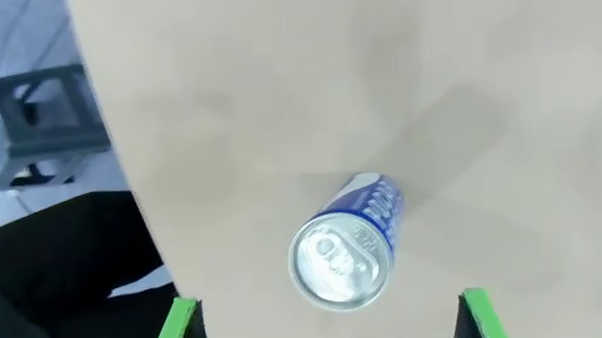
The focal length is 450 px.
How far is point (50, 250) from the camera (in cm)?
60.0
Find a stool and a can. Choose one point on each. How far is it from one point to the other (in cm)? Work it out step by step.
Stool: at (1, 140), depth ~ 98.6 cm
Can: at (342, 250), depth ~ 22.5 cm
Gap in the image plane ~ 90.0 cm
Depth gap = 98.6 - 22.5 = 76.1 cm
Total distance = sqrt(gap in the image plane**2 + depth gap**2) = sqrt(90.0**2 + 76.1**2) = 117.9 cm
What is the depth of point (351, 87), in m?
0.336
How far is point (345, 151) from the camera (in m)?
0.345
